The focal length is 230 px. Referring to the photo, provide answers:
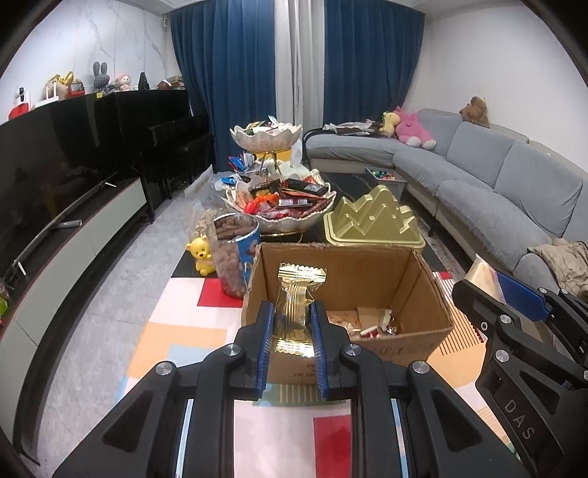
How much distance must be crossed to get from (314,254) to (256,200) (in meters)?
0.259

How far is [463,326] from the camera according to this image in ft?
1.119

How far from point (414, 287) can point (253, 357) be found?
300 millimetres

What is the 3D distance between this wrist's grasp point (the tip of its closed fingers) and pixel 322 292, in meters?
0.239

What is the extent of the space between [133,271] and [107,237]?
271 millimetres

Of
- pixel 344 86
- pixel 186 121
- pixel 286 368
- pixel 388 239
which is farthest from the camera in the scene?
pixel 344 86

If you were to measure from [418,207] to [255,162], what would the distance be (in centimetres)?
130.9

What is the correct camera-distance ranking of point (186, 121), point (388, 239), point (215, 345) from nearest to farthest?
point (215, 345) → point (388, 239) → point (186, 121)

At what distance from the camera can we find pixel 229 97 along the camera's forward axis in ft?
6.463

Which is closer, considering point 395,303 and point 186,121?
point 395,303

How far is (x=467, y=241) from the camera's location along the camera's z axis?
2.969 feet

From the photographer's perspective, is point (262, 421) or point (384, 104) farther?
point (384, 104)

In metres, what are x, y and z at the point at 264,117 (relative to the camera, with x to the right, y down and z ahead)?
(-0.293, -1.442, 2.161)

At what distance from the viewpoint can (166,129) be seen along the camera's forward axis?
1356 mm

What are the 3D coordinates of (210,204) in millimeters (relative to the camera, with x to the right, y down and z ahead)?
(-205, -115, 541)

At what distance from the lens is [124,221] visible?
117.7 cm

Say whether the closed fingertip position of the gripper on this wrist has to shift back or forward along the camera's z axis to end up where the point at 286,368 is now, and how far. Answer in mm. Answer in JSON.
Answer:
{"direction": "forward", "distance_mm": 111}

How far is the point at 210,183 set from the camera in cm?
58.6

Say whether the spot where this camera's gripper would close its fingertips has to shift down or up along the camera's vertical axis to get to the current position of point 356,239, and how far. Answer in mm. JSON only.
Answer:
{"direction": "up", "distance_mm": 53}

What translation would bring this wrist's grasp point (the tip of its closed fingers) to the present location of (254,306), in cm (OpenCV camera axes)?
(-4.3, 3.0, 12.4)

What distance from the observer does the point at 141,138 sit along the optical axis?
1201mm

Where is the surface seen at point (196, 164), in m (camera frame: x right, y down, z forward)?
(-0.902, -0.812, 1.913)

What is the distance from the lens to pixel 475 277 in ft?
0.360

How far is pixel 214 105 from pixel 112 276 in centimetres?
201.7

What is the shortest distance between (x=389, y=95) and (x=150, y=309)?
2.981 m

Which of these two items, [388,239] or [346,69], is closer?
[388,239]

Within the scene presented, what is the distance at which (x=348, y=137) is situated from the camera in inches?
69.51
